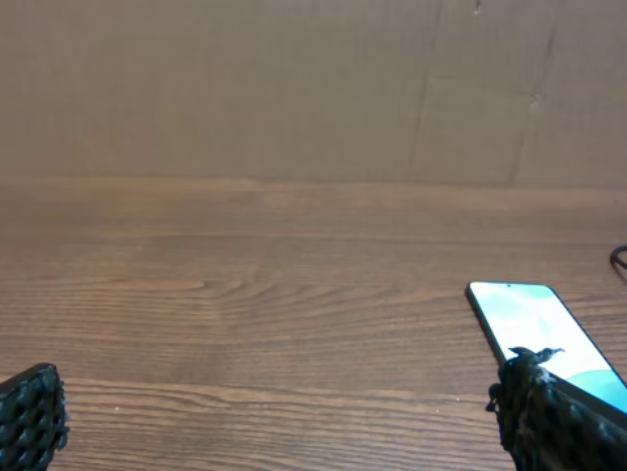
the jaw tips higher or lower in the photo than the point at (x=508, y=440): Higher.
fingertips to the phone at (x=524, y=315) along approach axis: 8.6in.
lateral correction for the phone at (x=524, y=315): Right.
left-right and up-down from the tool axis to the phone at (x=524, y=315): 8.4in right, 5.6in down.
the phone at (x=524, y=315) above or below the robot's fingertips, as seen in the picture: Above.
